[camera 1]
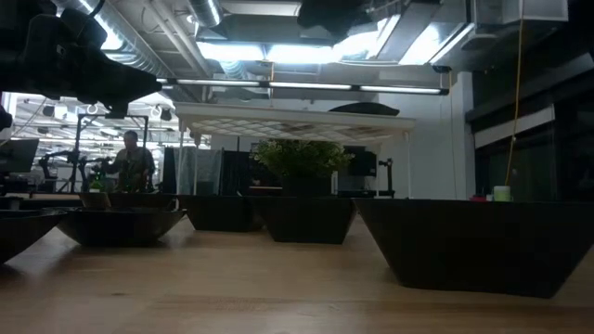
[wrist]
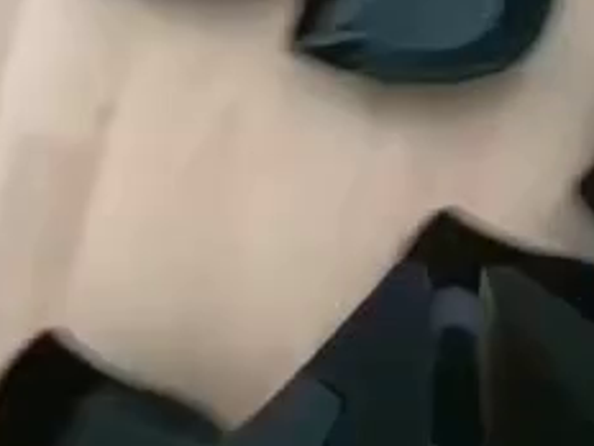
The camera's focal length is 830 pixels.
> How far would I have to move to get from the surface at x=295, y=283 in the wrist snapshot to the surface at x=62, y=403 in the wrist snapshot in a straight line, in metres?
0.085
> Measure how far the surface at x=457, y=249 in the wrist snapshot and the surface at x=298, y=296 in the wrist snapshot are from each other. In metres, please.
0.064
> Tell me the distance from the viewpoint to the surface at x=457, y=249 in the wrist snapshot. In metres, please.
0.259
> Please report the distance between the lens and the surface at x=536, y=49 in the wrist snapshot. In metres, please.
0.298
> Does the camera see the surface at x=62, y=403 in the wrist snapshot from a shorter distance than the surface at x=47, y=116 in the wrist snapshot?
yes
